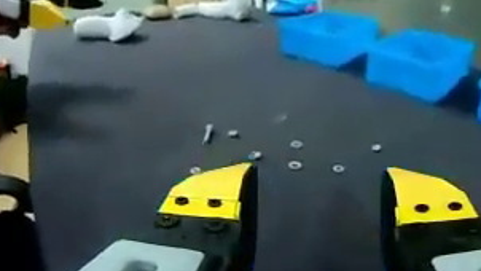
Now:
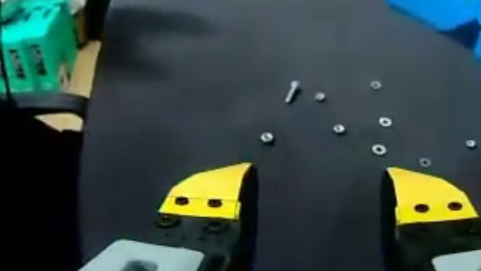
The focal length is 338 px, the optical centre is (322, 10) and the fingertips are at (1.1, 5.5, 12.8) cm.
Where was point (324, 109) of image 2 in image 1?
[238, 142]
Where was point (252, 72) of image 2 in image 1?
[171, 124]
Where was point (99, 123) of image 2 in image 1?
[43, 182]
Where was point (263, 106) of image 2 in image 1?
[186, 148]
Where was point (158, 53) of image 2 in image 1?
[81, 120]
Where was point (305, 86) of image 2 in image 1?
[218, 127]
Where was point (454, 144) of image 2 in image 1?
[362, 150]
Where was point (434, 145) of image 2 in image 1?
[344, 154]
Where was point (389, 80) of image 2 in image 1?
[293, 112]
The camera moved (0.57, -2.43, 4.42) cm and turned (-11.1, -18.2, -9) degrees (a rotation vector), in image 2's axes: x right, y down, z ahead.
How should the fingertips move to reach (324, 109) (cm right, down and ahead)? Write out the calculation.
In image 1: (238, 142)
Lens distortion: too large to triangulate
Estimated depth ≈ 27.2 cm
Right of the camera ≈ 0.1 cm
Down from the camera ≈ 8.2 cm
From the fingertips = (right, down, depth) − fingertips = (0.1, 8.2, 27.2) − (1.1, 5.5, 12.8) = (-1.0, 2.7, 14.4) cm
Would closing now pinch that exact spot? no
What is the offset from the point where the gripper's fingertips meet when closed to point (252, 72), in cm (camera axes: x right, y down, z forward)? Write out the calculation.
In image 1: (171, 124)
Lens distortion: too large to triangulate
Estimated depth ≈ 30.4 cm
Right of the camera ≈ -6.5 cm
Down from the camera ≈ 5.7 cm
From the fingertips = (right, down, depth) − fingertips = (-6.5, 5.7, 30.4) − (1.1, 5.5, 12.8) = (-7.6, 0.2, 17.6) cm
Would closing now pinch that exact spot? no
